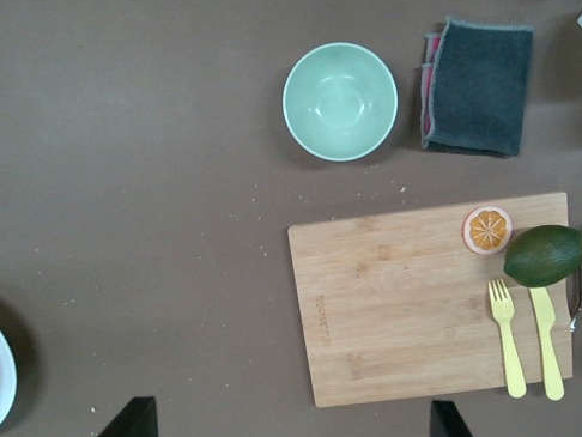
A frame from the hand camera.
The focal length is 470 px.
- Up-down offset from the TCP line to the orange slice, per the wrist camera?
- 2.9 centimeters up
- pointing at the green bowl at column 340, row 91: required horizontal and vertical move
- 2.8 centimeters to the right; 18.6 centimeters up
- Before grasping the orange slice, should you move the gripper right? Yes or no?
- yes
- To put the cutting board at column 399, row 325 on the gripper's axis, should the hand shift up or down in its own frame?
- down
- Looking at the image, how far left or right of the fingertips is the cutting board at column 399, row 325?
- 10.1 centimeters to the right
